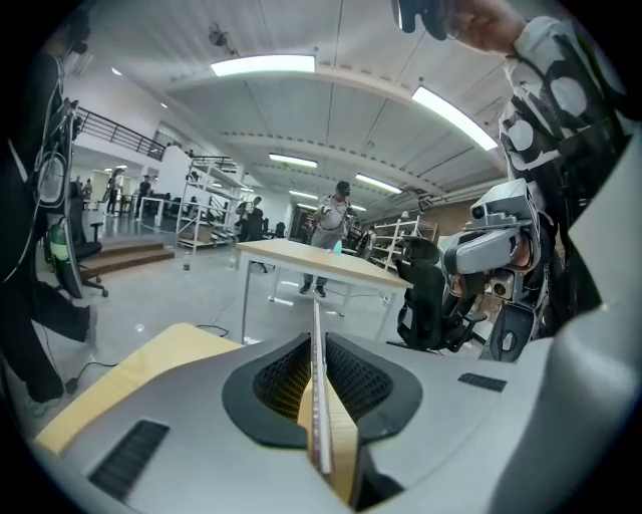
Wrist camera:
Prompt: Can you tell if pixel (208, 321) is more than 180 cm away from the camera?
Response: No.

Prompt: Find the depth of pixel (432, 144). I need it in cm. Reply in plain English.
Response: The z-distance from the camera to pixel (432, 144) is 176 cm.

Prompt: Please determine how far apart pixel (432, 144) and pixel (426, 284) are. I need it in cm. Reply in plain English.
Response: The distance separating pixel (432, 144) and pixel (426, 284) is roughly 254 cm.

